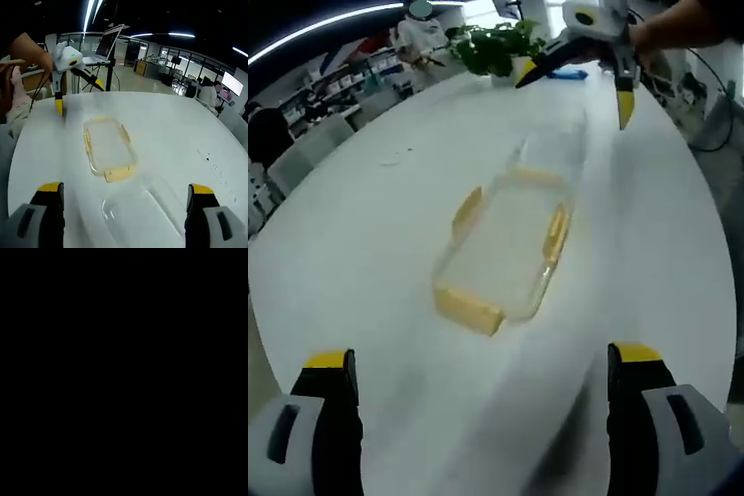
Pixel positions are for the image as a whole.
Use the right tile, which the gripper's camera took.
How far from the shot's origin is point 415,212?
283 mm

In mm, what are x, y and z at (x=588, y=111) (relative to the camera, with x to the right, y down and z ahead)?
(221, -315, 407)

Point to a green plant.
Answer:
(496, 46)

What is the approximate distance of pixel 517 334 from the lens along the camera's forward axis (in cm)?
16.9

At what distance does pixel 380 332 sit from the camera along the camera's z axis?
0.185 meters

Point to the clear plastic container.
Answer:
[501,253]

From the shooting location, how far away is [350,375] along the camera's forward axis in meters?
0.070

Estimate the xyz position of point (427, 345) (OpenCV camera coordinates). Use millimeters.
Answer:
(-60, 87, 174)

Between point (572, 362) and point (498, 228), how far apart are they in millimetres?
153

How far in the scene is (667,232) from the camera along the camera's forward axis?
7.66 inches

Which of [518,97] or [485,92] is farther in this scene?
[485,92]

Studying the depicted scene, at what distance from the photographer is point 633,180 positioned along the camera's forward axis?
0.251 metres

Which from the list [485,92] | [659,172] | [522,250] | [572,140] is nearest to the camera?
[522,250]

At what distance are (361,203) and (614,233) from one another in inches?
15.37

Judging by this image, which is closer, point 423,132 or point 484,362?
point 484,362

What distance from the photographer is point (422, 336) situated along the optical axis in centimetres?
17.9

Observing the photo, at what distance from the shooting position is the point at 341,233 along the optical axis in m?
0.294

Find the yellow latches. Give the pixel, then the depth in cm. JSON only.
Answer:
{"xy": [468, 308], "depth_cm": 17.9}

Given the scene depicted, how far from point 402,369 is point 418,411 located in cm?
4.2

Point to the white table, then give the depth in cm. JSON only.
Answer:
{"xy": [351, 237], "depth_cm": 28.0}

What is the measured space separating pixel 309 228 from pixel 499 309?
1.433 feet
